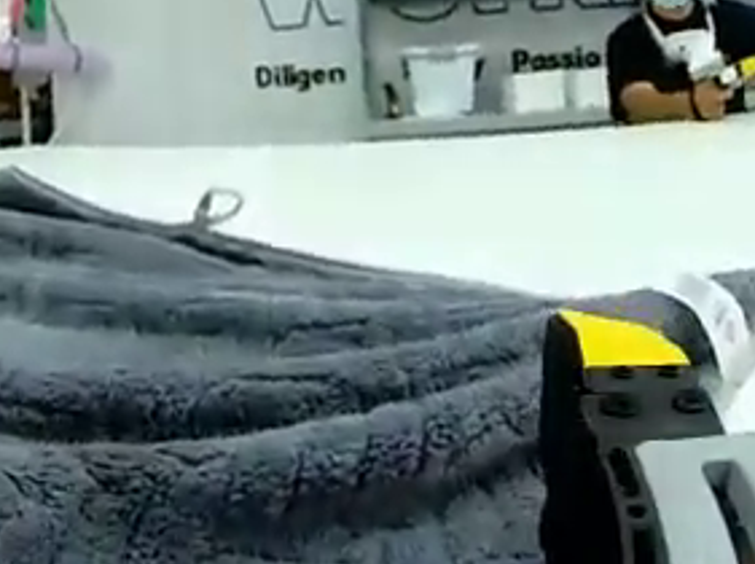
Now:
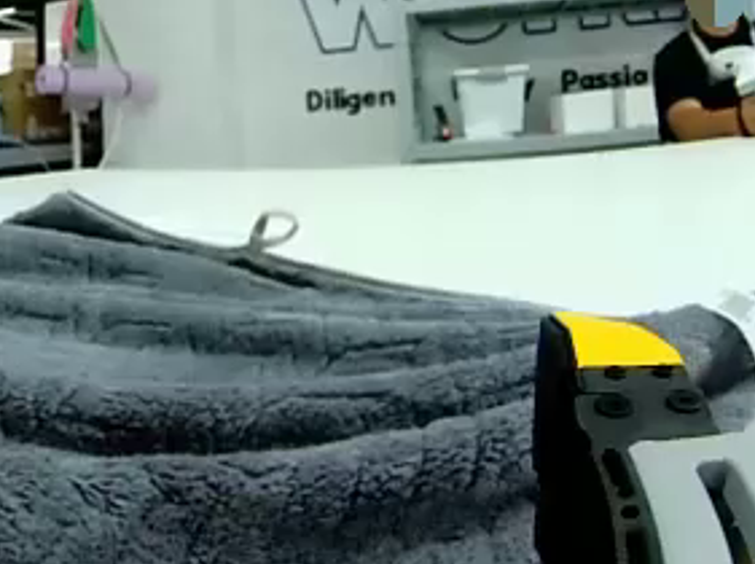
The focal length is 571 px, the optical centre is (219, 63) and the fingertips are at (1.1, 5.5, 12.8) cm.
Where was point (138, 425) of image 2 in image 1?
[78, 408]
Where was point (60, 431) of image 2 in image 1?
[1, 415]
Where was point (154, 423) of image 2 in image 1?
[94, 405]
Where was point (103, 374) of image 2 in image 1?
[44, 356]
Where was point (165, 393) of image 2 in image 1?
[105, 375]
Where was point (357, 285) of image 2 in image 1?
[304, 263]
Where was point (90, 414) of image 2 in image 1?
[29, 398]
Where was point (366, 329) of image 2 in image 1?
[312, 308]
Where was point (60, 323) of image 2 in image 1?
[3, 303]
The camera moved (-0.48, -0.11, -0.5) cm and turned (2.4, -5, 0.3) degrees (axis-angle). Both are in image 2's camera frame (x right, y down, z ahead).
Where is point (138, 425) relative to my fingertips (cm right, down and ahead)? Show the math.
Same point in image 1: (78, 408)
Lens distortion: too large to triangulate
Estimated depth: about 16.2 cm
Right of the camera: about -2.7 cm
Down from the camera: about 12.2 cm
From the fingertips = (right, down, depth) - fingertips = (-2.7, 12.2, 16.2) - (1.1, 5.5, 12.8) = (-3.8, 6.7, 3.4) cm
If I closed now, would that point be between the fingertips? no
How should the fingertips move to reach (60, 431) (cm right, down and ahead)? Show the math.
Same point in image 1: (1, 415)
Lens distortion: too large to triangulate
Estimated depth: about 16.3 cm
Right of the camera: about -5.5 cm
Down from the camera: about 12.8 cm
From the fingertips = (right, down, depth) - fingertips = (-5.5, 12.8, 16.3) - (1.1, 5.5, 12.8) = (-6.6, 7.3, 3.5) cm
If I closed now, would that point be between the fingertips? no
